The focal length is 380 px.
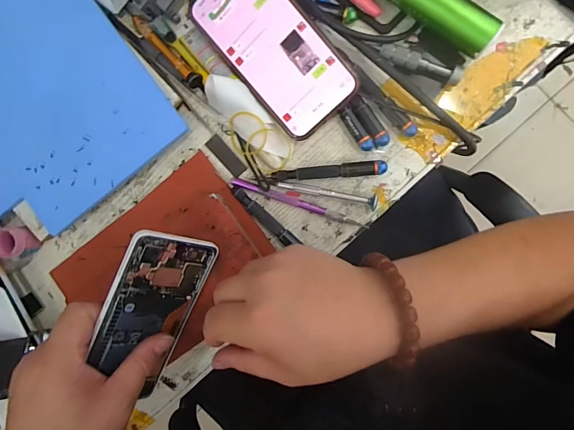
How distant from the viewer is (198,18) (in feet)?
1.124

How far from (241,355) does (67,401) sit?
0.120 m

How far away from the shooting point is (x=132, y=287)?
289 mm

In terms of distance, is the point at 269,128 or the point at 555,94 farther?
the point at 555,94

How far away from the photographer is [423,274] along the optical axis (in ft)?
0.892

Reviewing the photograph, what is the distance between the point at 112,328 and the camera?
0.293 meters

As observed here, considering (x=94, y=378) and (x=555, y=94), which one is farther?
(x=555, y=94)

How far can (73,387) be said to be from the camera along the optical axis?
0.258 m

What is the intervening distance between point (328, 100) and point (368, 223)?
11.9 cm

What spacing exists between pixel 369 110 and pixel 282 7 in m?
0.118

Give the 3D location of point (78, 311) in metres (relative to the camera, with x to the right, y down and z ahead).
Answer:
(-0.156, 0.072, 0.280)

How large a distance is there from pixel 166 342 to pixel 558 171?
121.5 centimetres

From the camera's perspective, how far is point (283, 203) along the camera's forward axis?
0.369m

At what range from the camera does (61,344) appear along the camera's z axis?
0.869ft

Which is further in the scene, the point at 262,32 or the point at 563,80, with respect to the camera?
the point at 563,80

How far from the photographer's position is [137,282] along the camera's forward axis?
290 mm

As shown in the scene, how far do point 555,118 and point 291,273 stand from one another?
3.830 feet

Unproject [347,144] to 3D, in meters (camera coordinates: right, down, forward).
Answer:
(0.058, -0.067, 0.357)

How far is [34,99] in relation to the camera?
42.0 cm

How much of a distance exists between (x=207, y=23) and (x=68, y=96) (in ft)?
0.704

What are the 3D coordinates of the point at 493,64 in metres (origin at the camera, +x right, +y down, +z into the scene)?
(0.187, -0.137, 0.343)

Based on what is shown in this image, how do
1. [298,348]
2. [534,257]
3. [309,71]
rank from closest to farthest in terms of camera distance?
[298,348]
[534,257]
[309,71]

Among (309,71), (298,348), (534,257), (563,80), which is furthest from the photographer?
(563,80)
